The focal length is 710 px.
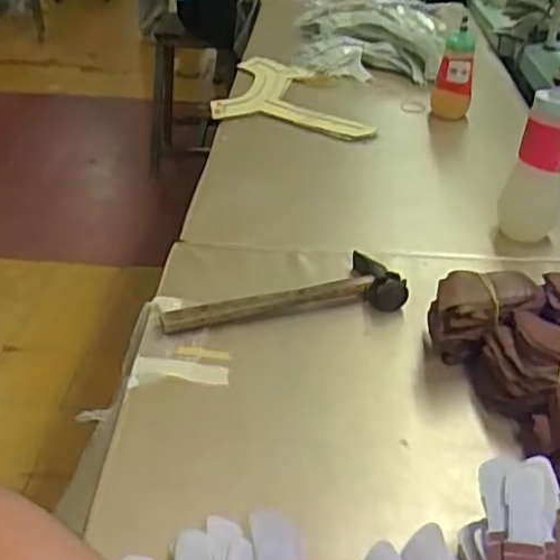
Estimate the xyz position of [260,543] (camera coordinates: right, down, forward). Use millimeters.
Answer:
(-13, 173, 462)

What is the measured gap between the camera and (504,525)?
447 millimetres

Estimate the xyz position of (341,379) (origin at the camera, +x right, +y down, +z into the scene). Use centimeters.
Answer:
(5.4, 8.8, 62.7)

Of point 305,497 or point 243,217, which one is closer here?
point 305,497

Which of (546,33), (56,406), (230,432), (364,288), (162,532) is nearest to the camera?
(162,532)

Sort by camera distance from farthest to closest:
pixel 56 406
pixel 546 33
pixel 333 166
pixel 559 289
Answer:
1. pixel 56 406
2. pixel 546 33
3. pixel 333 166
4. pixel 559 289

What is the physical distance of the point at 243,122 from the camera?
114.9 centimetres

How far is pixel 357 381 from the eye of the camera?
2.035 feet

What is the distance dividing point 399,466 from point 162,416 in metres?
0.197

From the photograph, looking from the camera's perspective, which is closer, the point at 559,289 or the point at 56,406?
the point at 559,289

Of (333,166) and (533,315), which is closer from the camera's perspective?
(533,315)

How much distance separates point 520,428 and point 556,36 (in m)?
1.118

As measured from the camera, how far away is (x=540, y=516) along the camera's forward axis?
44.5 cm

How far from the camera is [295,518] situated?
1.662ft

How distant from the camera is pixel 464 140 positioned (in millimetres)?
1124

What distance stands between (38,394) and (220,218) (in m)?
0.771

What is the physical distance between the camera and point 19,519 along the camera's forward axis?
30.8cm

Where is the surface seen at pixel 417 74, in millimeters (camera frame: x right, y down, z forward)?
(255, -382, 1325)

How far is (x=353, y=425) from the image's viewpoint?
577mm

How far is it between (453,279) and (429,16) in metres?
1.083

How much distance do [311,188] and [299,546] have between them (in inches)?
31.23

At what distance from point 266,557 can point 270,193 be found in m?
0.796

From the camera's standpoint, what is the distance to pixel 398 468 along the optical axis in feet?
1.773
